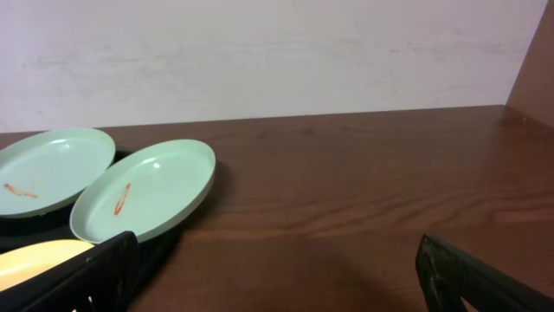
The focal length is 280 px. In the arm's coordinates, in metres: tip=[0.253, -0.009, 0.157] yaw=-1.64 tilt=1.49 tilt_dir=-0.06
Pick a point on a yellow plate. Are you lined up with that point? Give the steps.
Yellow plate: at (23, 263)
Where the gripper would land if it went straight down: below the picture
Gap right in the picture ≈ -0.268 m
Gap up in the picture ≈ 0.127 m
Picture right, in the arm's axes = (cos(yaw), sin(yaw)) = (cos(-1.64), sin(-1.64)) = (-0.069, -0.998)
Picture up, in the arm's axes = (-sin(yaw), cos(yaw)) = (0.998, -0.069)
Move = gap right × picture right + gap up × picture up = -0.268 × (-0.069, -0.998) + 0.127 × (0.998, -0.069) = (0.145, 0.259) m
New position = tip + move = (0.253, -0.009) + (0.145, 0.259) = (0.398, 0.250) m
Length of the move = √(0.145² + 0.259²) = 0.297 m
Lined up (within 0.02 m)? 0.297 ≥ 0.02, so no
